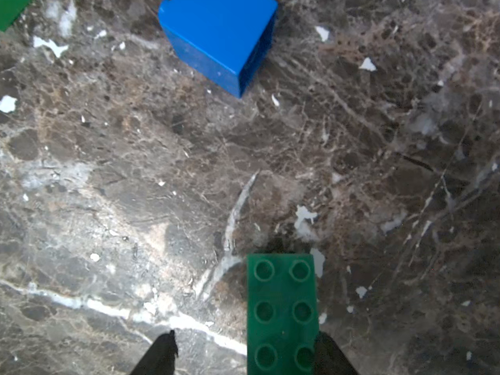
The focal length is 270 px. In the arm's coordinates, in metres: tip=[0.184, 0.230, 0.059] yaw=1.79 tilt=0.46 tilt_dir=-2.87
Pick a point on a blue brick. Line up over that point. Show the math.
Blue brick: pixel (216, 16)
Going straight down, the gripper lands at: (242, 331)
Offset right in the picture ≈ -0.012 m
Offset up in the picture ≈ 0.117 m
Picture right, in the arm's axes = (cos(yaw), sin(yaw)) = (cos(1.79), sin(1.79)) = (-0.217, 0.976)
Picture up, in the arm's axes = (-sin(yaw), cos(yaw)) = (-0.976, -0.217)
Move = offset right × picture right + offset up × picture up = -0.012 × (-0.217, 0.976) + 0.117 × (-0.976, -0.217) = (-0.112, -0.037) m
New position = tip + move = (0.184, 0.230) + (-0.112, -0.037) = (0.072, 0.193) m
Distance to move = √((-0.112)² + (-0.037)²) = 0.118 m
Lined up to begin with (within 0.02 m)? 0.118 ≥ 0.02, so no
